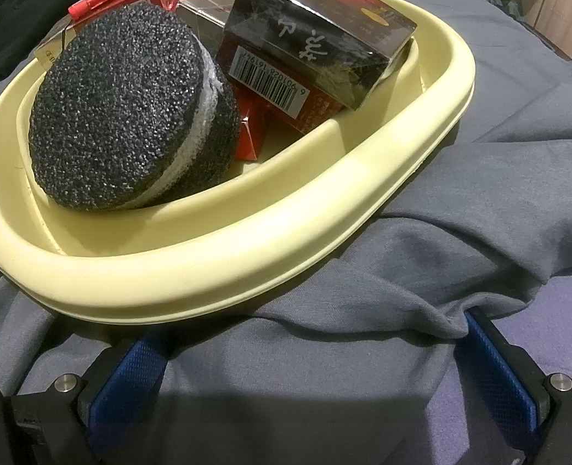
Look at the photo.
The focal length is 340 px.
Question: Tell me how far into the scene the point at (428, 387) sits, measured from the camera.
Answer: 9.2 centimetres

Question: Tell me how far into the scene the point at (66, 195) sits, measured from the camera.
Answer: 8.9 centimetres

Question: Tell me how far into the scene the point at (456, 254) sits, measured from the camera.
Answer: 10.2 centimetres

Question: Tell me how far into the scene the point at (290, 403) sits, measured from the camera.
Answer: 9.3 centimetres

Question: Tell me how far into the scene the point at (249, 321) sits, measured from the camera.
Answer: 10.6 centimetres

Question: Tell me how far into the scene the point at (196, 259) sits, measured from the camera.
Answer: 7.8 centimetres

